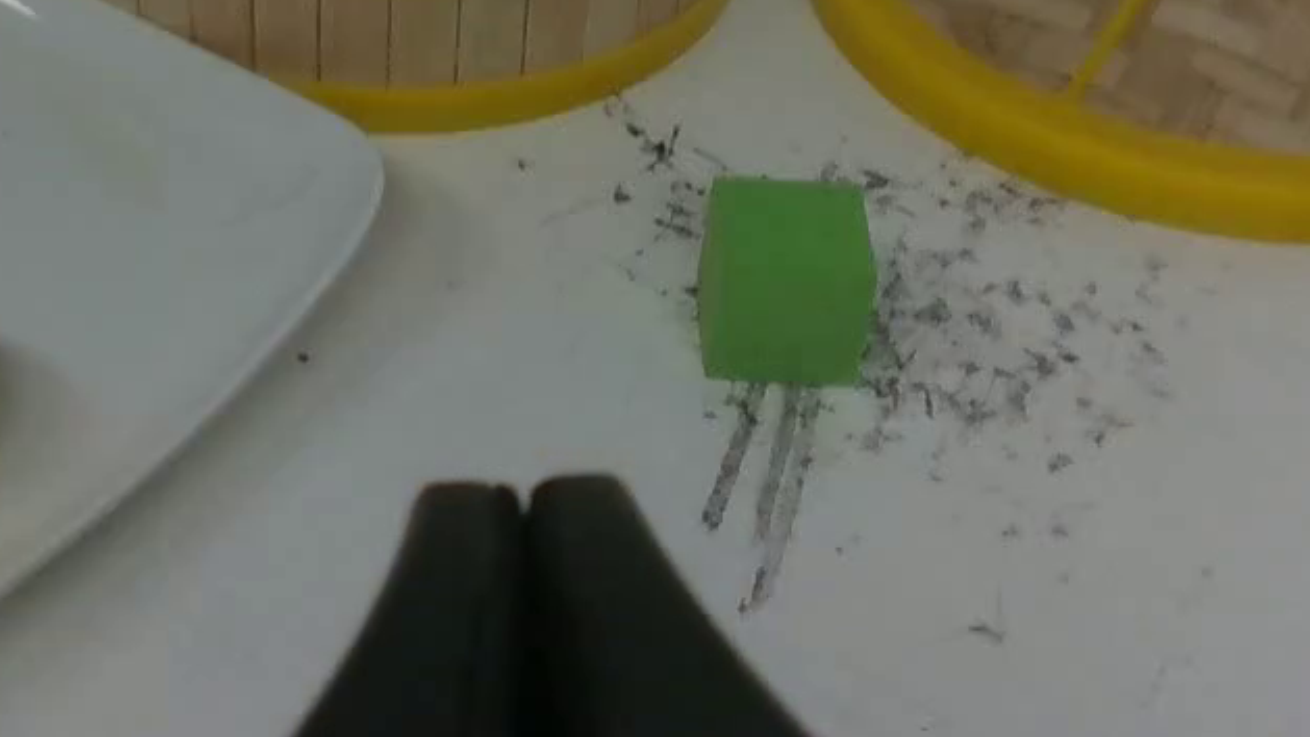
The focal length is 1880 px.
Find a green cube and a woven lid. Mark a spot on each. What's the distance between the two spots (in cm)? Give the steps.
Green cube: at (786, 257), depth ≈ 41.5 cm
Woven lid: at (1286, 38), depth ≈ 49.8 cm
Difference in the image plane ≈ 15.5 cm
Depth difference = 49.8 − 41.5 = 8.3 cm
Straight-line distance = √(difference in the image plane² + depth difference²) = √(15.5² + 8.3²) = 17.6 cm
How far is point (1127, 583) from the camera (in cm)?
38.8
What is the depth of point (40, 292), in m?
0.44
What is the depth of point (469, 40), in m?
0.49
